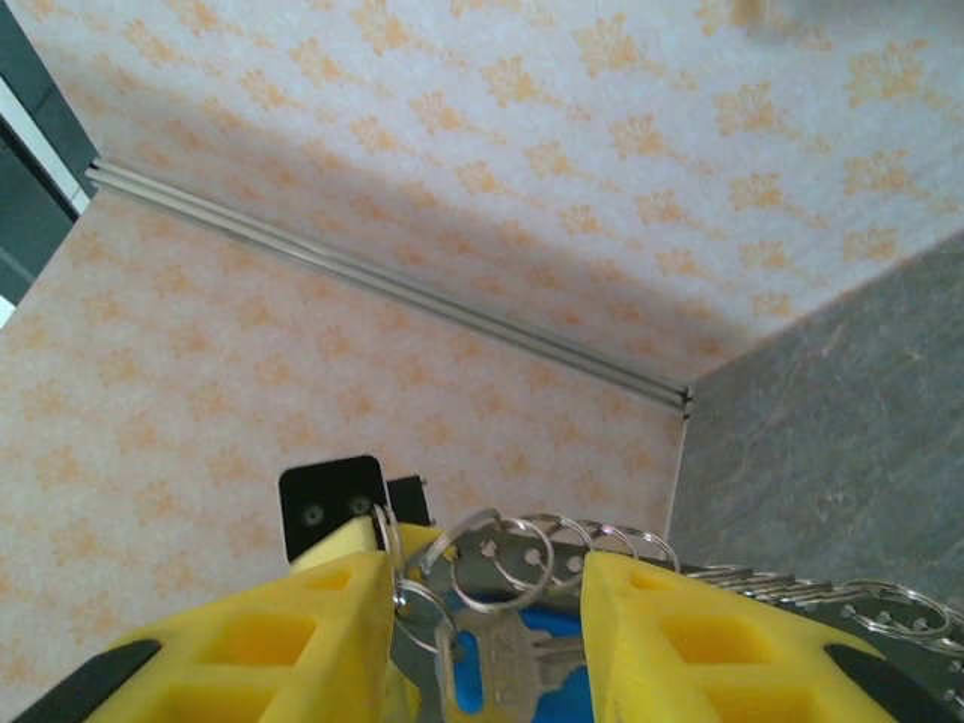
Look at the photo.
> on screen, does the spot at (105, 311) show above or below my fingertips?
above
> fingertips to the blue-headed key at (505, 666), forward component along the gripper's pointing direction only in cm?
approximately 2.4 centimeters
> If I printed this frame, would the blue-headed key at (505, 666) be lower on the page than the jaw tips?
yes
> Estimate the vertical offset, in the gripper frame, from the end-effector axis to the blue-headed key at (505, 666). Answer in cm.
down 5.4 centimeters
